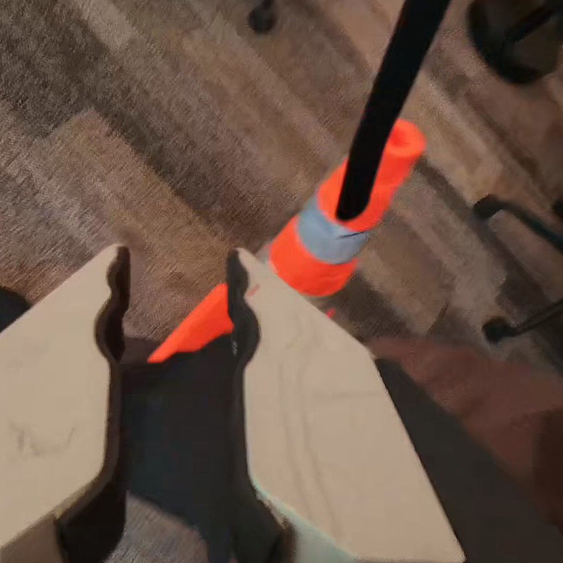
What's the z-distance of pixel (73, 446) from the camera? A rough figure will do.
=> 7 cm
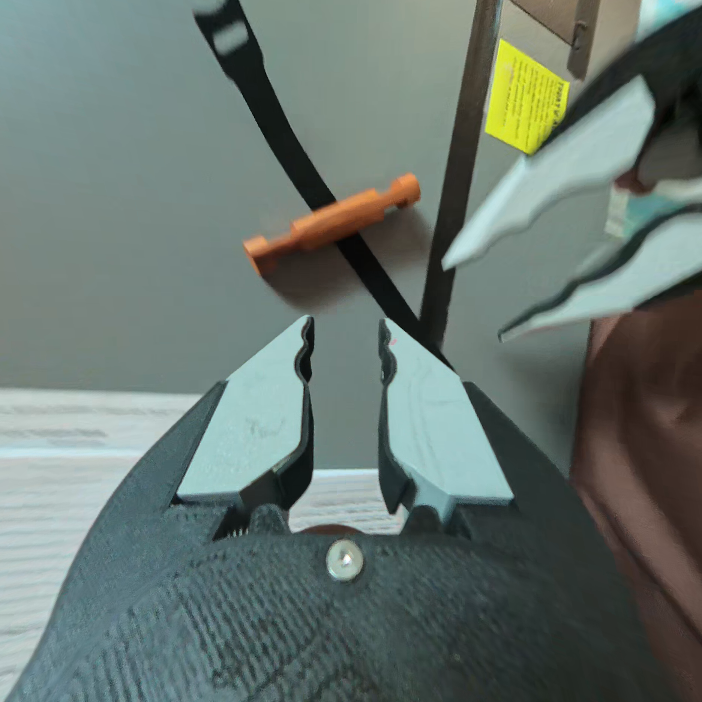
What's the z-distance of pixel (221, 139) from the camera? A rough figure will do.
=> 17 cm
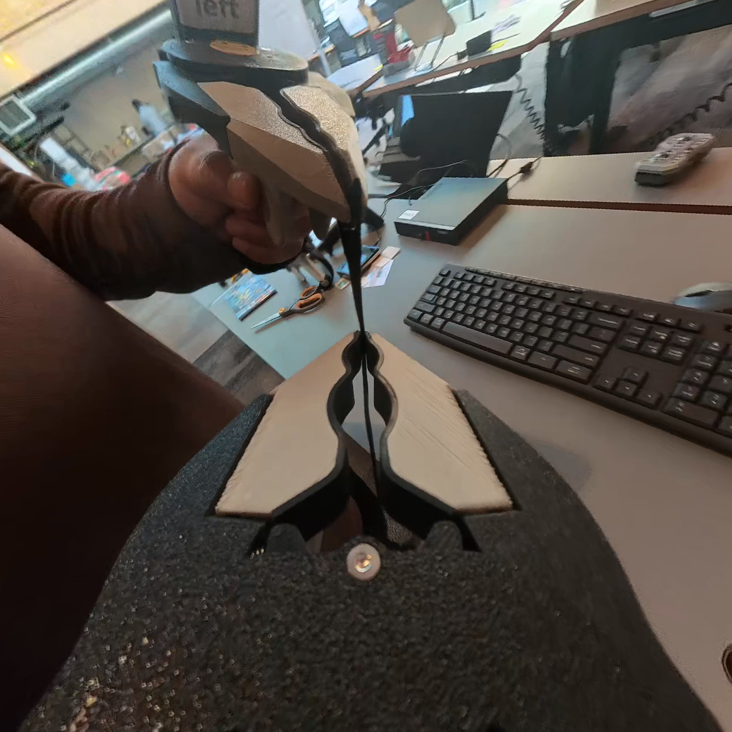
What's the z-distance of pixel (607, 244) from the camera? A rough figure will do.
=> 48 cm
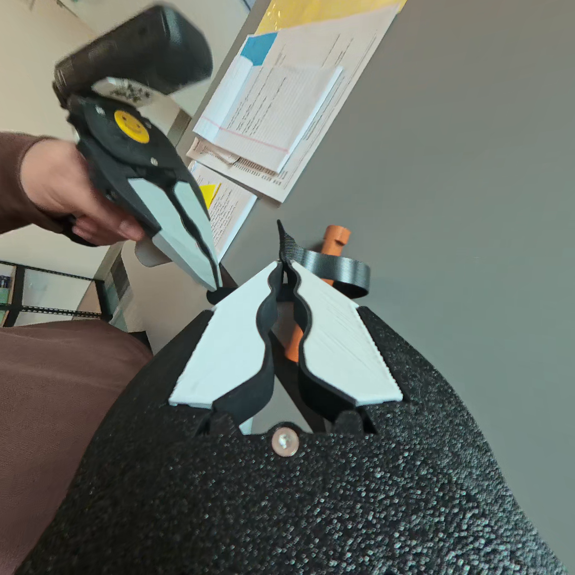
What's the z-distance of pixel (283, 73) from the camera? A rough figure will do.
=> 32 cm
